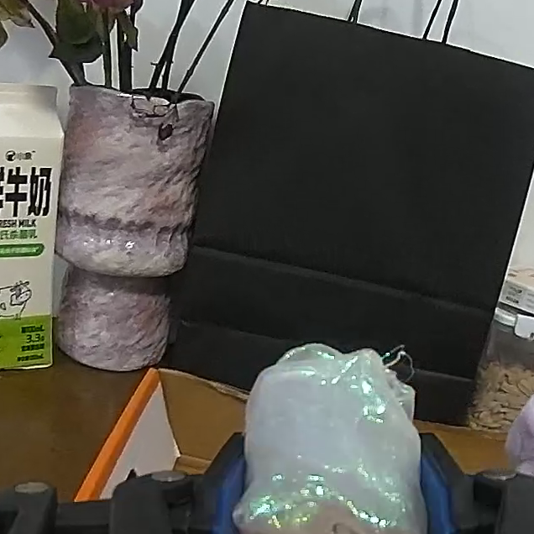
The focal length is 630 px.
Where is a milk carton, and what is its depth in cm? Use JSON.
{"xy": [13, 164], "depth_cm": 42.9}
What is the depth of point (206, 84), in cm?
56.2
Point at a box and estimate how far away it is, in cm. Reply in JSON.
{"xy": [177, 418], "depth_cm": 41.3}
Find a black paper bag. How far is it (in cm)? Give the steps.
Position in the image: (369, 168)
Opposite edges: (201, 180), (508, 257)
Span in the image = √((508 - 201)² + (257 - 180)²) = 317 px
True span ≈ 25.5 cm
Distance = focal length × true span / span in the image = 630 × 25.5 / 317 = 50.7 cm
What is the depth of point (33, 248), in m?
0.461
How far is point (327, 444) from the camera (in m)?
0.120
